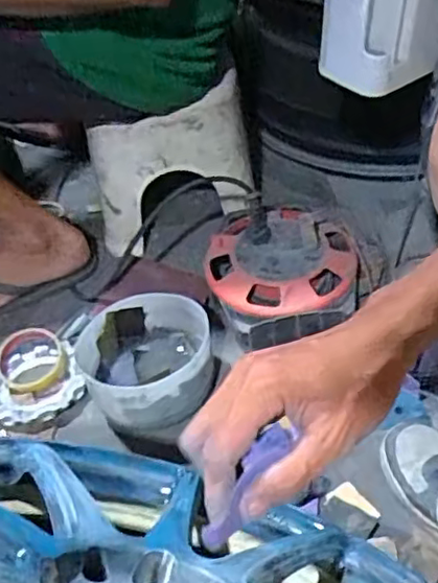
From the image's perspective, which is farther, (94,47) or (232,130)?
(232,130)

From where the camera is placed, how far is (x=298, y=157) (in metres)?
1.119

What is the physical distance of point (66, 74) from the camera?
76.5cm

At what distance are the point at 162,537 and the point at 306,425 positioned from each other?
0.169 metres

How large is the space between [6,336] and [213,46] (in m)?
0.460

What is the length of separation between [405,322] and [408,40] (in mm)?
450

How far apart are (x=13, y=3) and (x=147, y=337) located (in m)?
0.401

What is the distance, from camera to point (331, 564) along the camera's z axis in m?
0.516

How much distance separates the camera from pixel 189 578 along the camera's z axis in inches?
17.33

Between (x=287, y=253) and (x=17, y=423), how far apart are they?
15.55 inches

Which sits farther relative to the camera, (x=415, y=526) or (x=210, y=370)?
(x=210, y=370)

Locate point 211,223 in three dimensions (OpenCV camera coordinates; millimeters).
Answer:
(-8, -104, 1053)

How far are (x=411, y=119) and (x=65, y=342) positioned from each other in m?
0.634

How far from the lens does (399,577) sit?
487 millimetres

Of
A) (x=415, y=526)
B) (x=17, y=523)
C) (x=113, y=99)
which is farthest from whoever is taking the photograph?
(x=113, y=99)

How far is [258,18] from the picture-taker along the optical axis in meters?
0.967

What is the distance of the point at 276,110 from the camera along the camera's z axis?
1088 mm

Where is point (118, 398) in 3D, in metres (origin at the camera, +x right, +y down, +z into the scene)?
(-0.108, 0.120, 0.738)

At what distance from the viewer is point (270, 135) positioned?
3.654ft

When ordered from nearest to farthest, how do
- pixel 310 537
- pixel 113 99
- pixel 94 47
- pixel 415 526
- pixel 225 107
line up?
1. pixel 310 537
2. pixel 415 526
3. pixel 94 47
4. pixel 113 99
5. pixel 225 107

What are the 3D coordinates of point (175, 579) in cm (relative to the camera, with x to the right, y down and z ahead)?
(-2.9, 19.6, 44.3)

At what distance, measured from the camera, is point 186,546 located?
0.461m

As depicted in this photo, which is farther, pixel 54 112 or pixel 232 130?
pixel 232 130
